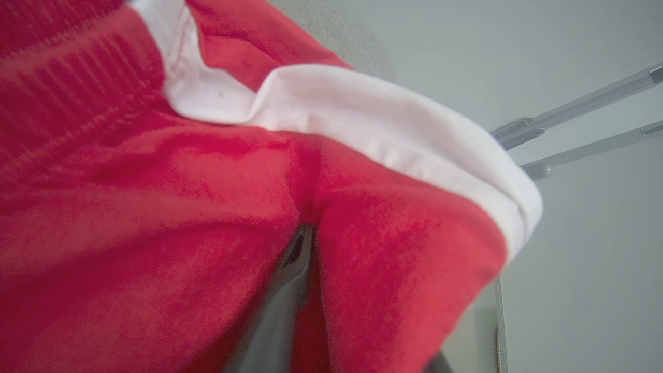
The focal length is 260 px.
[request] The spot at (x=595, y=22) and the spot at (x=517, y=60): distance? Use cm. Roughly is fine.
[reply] 13 cm.
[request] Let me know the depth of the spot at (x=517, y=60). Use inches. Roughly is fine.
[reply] 21 in.
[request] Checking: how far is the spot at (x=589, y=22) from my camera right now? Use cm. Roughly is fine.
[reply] 43 cm.
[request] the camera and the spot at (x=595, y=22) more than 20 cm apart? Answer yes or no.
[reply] Yes.
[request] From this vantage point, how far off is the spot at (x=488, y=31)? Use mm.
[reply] 478 mm.
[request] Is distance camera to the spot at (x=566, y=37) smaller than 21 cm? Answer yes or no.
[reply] No.
